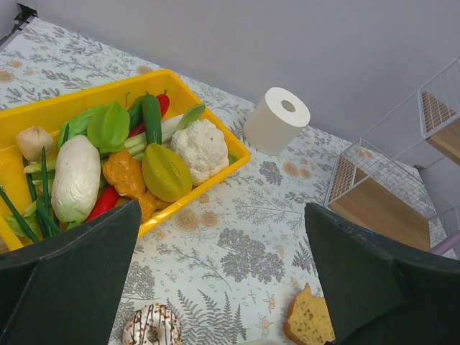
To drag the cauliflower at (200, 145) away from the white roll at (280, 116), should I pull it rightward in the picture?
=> No.
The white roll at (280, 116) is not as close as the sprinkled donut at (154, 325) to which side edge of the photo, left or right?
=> Left.
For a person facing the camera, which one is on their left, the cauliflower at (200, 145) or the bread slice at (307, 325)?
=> The bread slice.
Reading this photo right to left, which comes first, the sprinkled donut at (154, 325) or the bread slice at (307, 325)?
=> The bread slice.
